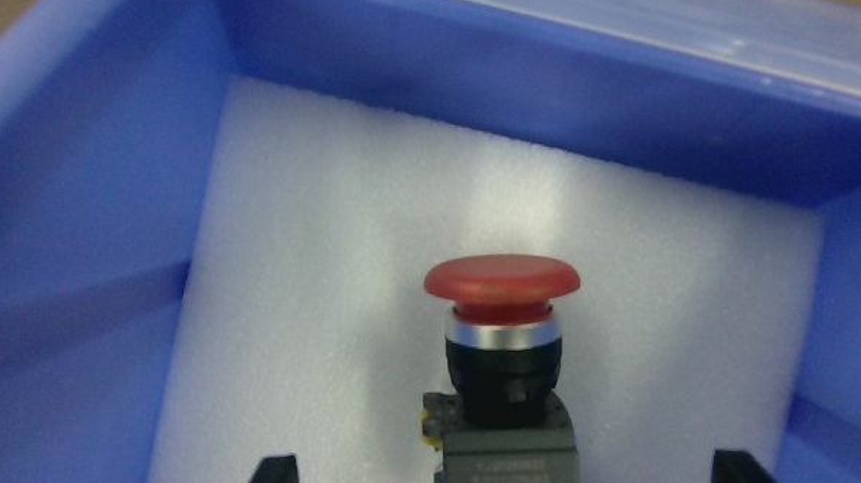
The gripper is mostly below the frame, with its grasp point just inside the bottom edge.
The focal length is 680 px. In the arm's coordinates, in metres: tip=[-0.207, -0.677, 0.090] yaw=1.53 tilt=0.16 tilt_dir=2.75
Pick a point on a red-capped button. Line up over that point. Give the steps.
Red-capped button: at (498, 291)
Spot straight below the gripper: (486, 431)
Error right in the picture ≈ 0.004 m
Error up in the picture ≈ 0.040 m
Picture right, in the arm's axes = (cos(yaw), sin(yaw)) = (cos(1.53), sin(1.53)) = (0.041, 0.999)
Picture up, in the arm's axes = (-sin(yaw), cos(yaw)) = (-0.999, 0.041)
Move = error right * picture right + error up * picture up = 0.004 * (0.041, 0.999) + 0.040 * (-0.999, 0.041) = (-0.040, 0.006) m
Goal = tip + move = (-0.207, -0.677) + (-0.040, 0.006) = (-0.247, -0.671) m
Length of the move = sqrt((-0.040)^2 + 0.006^2) = 0.040 m
Already lined up (within 0.02 m)? 0.040 >= 0.02, so no
